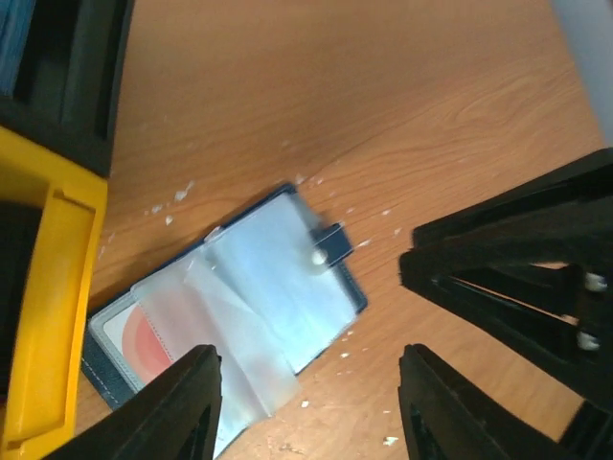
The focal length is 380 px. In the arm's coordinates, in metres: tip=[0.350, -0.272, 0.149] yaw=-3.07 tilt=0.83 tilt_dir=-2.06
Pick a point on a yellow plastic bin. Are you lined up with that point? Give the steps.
Yellow plastic bin: at (41, 179)
Spot straight below the gripper: (188, 343)
Error right in the image ≈ -0.073 m
Error up in the image ≈ 0.065 m
Image right, in the arm's axes = (cos(yaw), sin(yaw)) = (cos(-3.07), sin(-3.07)) = (-0.997, -0.072)
Image up, in the arm's axes = (-sin(yaw), cos(yaw)) = (0.072, -0.997)
Move = error right * image right + error up * image up = -0.073 * (-0.997, -0.072) + 0.065 * (0.072, -0.997) = (0.077, -0.060) m
New position = tip + move = (0.350, -0.272) + (0.077, -0.060) = (0.427, -0.332) m
Distance to move = sqrt(0.077^2 + (-0.060)^2) = 0.098 m
Lined up (within 0.02 m)? 0.098 >= 0.02, so no
